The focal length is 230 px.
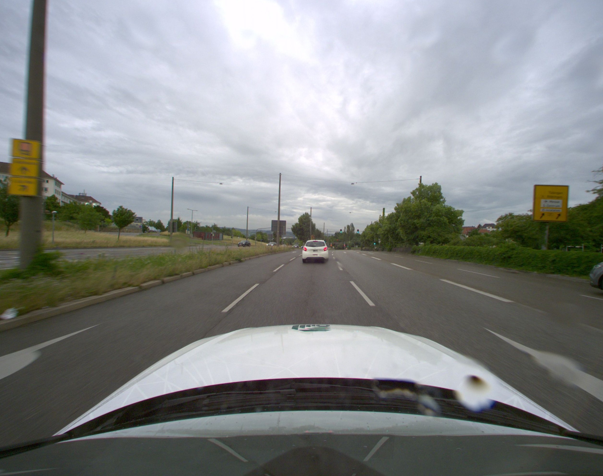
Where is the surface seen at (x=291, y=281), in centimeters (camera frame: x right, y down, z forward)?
(-33, 147, 806)

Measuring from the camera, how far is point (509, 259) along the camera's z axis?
13.6m

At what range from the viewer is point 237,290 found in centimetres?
674

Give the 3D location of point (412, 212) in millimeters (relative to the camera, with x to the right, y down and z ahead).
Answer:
(14764, -3346, 30514)

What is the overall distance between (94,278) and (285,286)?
516 cm

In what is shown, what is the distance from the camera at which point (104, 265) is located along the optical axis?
327 inches

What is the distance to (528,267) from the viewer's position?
12157 mm

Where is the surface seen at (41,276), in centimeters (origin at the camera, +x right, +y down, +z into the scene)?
(-606, 88, 562)

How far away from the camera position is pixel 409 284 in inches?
285

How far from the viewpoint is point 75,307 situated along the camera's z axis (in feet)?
17.1

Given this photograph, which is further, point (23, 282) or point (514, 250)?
point (514, 250)

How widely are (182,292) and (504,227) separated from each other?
67.2 feet

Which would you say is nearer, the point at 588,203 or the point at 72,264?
the point at 72,264

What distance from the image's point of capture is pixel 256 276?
936 centimetres

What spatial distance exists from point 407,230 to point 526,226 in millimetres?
18223

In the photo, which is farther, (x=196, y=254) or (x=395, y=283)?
(x=196, y=254)

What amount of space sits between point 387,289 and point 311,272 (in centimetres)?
403

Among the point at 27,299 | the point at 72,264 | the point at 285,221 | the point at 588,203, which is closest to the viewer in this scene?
the point at 27,299

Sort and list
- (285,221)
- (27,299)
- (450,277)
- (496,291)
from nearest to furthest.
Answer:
(27,299)
(496,291)
(450,277)
(285,221)

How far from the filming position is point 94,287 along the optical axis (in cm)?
613

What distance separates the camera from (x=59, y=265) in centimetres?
633

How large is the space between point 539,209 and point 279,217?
2946 cm

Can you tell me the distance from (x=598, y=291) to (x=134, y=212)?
51925 millimetres
